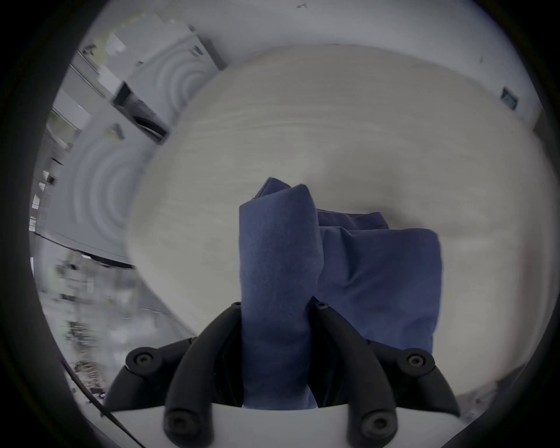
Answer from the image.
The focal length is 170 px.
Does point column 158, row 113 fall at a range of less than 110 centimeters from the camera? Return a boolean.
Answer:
true
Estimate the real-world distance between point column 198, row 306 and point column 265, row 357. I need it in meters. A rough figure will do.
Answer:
0.21 meters
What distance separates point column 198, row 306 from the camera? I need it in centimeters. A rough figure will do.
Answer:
22 centimeters
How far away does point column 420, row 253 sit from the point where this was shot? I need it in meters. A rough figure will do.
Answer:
0.14 meters
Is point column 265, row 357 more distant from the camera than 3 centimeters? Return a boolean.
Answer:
true
